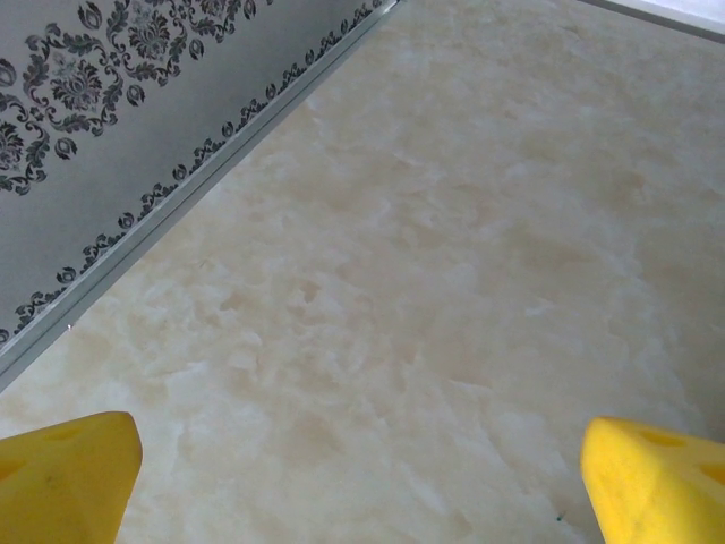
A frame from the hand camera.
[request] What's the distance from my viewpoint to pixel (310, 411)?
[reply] 23.7 cm
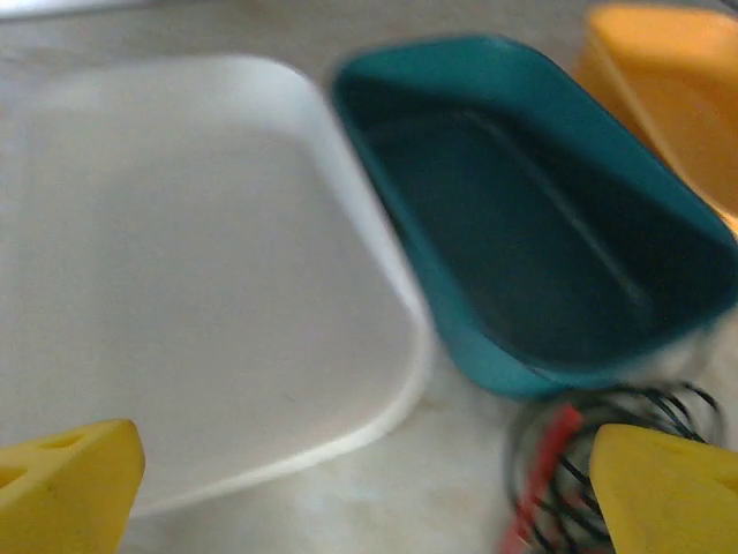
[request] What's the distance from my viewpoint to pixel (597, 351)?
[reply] 26.1 cm
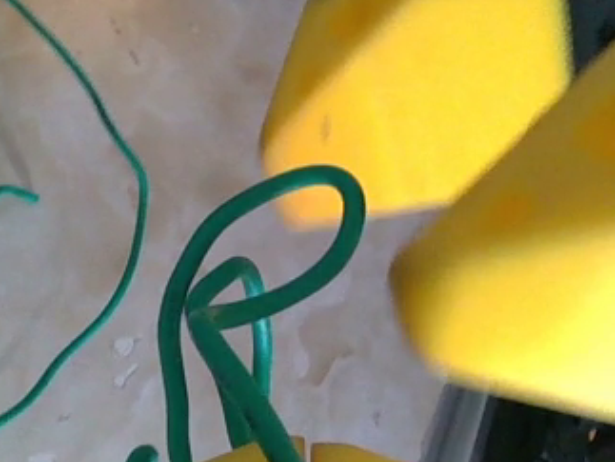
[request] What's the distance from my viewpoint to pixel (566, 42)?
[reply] 12.5 cm
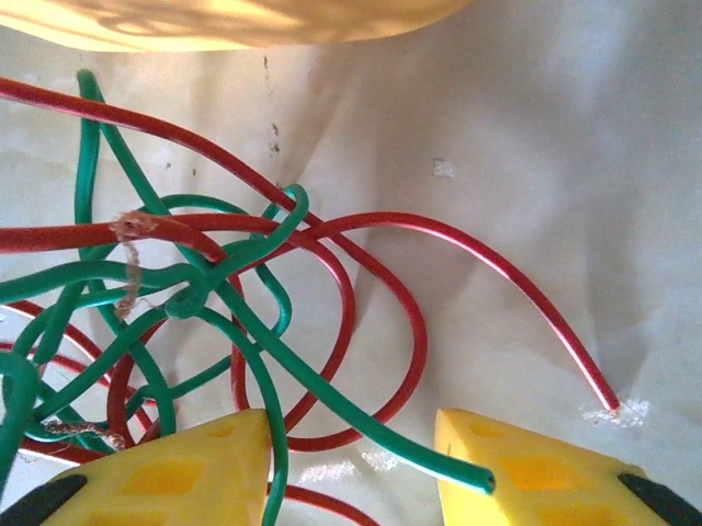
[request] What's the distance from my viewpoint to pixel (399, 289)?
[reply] 10.1 cm
